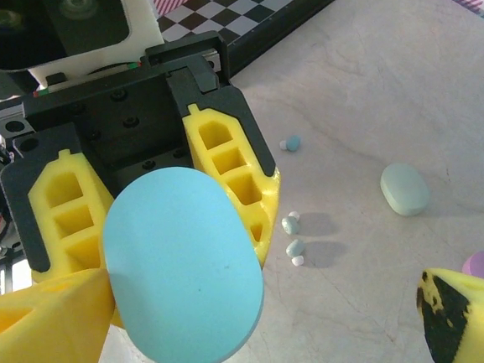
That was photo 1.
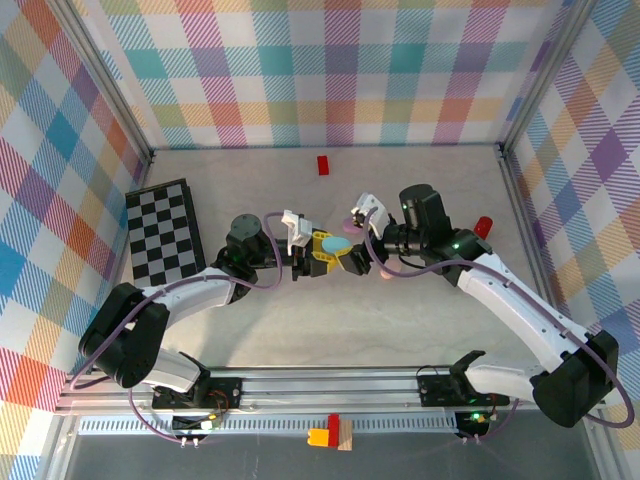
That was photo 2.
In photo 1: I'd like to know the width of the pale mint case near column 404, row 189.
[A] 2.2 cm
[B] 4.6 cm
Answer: [B]
